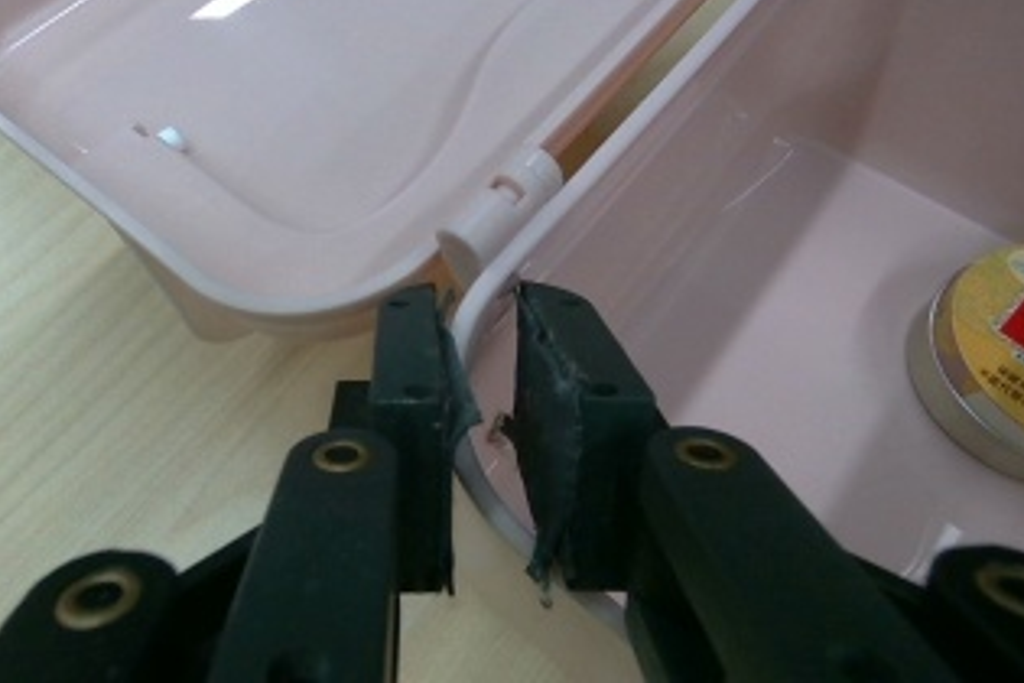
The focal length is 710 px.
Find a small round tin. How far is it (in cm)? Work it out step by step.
Pixel: (1009, 346)
Endpoints: (1009, 248), (1009, 473)
Apparent size = 473 - 248 = 225 px
Actual size ≈ 7.3 cm
Distance from the camera = focal length × actual size / apparent size = 710 × 7.3 / 225 = 23.0 cm
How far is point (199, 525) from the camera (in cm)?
21.2
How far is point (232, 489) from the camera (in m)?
0.217
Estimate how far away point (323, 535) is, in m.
0.058
